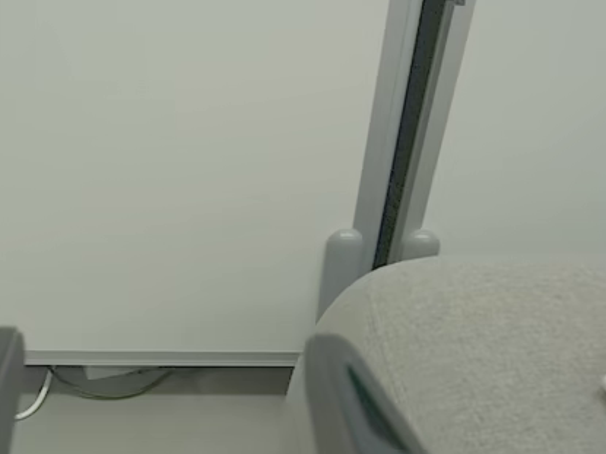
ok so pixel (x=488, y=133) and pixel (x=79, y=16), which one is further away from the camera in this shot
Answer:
Pixel (x=488, y=133).
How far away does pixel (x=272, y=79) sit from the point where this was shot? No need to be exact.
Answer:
70 cm.
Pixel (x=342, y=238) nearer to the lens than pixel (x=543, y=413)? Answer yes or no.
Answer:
No.
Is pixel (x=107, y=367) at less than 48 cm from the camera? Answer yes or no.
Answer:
No.
